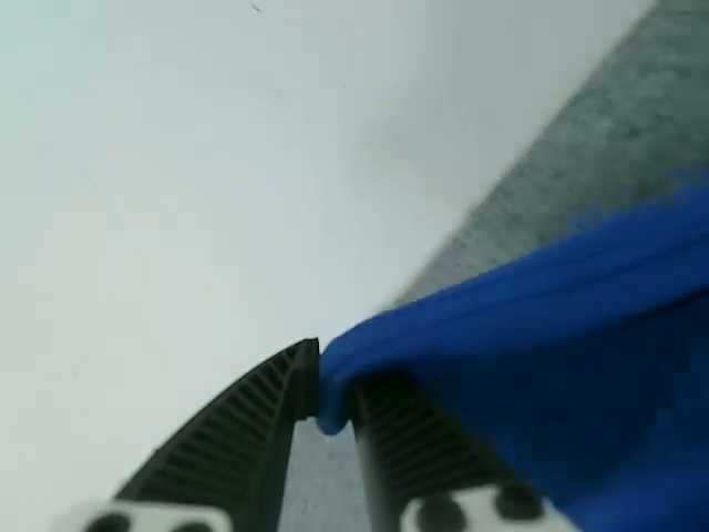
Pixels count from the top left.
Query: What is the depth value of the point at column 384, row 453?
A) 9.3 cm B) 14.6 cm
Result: A)
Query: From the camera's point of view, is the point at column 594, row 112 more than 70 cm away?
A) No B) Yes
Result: A)
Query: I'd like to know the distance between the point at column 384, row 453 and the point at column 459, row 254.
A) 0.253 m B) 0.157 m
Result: A)
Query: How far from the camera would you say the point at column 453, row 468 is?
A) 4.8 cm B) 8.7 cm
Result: B)
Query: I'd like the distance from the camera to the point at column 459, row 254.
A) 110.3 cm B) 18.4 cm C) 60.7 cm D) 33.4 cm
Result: D)
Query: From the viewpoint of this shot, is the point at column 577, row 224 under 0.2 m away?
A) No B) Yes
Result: A)
